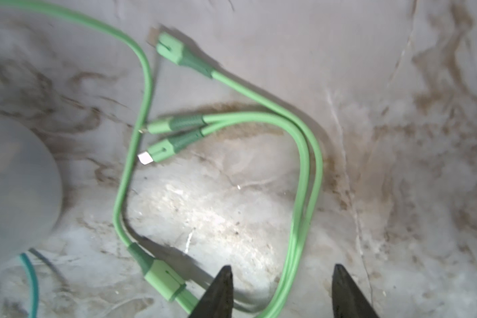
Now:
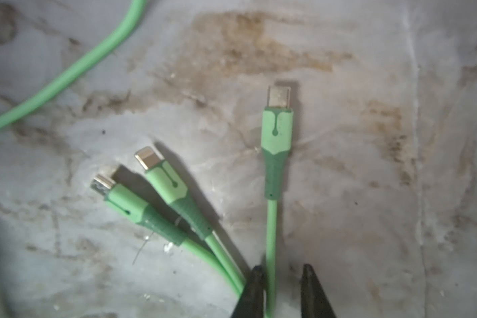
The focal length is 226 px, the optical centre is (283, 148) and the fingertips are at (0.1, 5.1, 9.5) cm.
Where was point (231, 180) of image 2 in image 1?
[223, 207]
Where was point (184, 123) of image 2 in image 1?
[193, 171]
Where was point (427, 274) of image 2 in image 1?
[370, 277]
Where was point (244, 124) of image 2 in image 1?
[229, 171]
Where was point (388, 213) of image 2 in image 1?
[333, 230]
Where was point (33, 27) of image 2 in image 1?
[108, 119]
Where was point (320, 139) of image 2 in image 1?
[280, 178]
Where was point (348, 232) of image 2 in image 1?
[305, 244]
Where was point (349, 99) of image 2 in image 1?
[296, 152]
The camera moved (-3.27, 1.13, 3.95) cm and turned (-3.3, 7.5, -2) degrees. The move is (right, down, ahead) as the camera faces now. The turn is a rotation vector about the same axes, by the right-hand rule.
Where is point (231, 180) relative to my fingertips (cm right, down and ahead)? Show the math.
Match in image 1: (223, 207)
Lens distortion: small
Corrected for the turn = (223, 207) rotated by (3.3, -7.5, 2) degrees = (189, 193)
Parallax in x = 189 - 231 = -42 px
Pixels from centre = 189 - 283 = -94 px
Depth = (focal length * move right - pixels from centre * move ahead) / parallax = (226 * (-3.27) - (-94) * 3.95) / (-42) = (-739.02 - (-371.3)) / (-42) = -367.72 / (-42) = 8.8 cm
Right of the camera = (x - centre x) * depth / focal length = (231 - 283) * 8.8 / 226 = -2.0 cm
Down from the camera = (y - centre y) * depth / focal length = (180 - 148) * 8.8 / 226 = 1.2 cm
Offset = (right, down, depth) - fingertips = (-2.0, 1.2, 8.8) - (0.1, 5.1, 9.5) = (-2.1, -3.9, -0.7) cm
Would the fingertips close on that exact spot? no
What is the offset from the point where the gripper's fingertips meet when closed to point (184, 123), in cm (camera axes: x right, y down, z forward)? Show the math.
Match in image 1: (193, 171)
Lens distortion: small, but non-square pixels can throw off triangulation
Estimated depth: about 8.3 cm
Right of the camera = (x - centre x) * depth / focal length = (184 - 283) * 8.3 / 226 = -3.6 cm
Down from the camera = (y - centre y) * depth / focal length = (123 - 148) * 8.3 / 226 = -0.9 cm
Offset = (right, down, depth) - fingertips = (-3.6, -0.9, 8.3) - (0.1, 5.1, 9.5) = (-3.7, -6.0, -1.2) cm
Would the fingertips close on that exact spot? no
